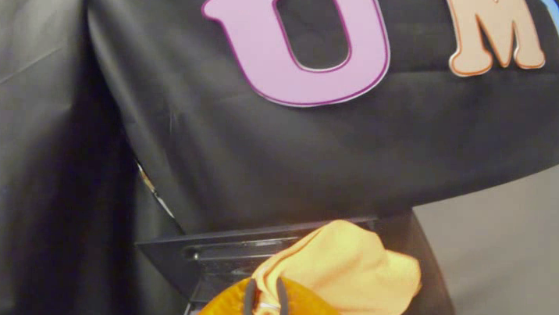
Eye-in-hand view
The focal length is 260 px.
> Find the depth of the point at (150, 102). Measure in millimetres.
426
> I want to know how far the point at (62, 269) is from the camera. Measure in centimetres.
26.9
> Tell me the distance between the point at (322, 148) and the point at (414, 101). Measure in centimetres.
21.0
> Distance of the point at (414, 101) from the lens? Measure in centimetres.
41.6
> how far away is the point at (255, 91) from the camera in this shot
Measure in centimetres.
46.7
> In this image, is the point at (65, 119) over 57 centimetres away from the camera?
no
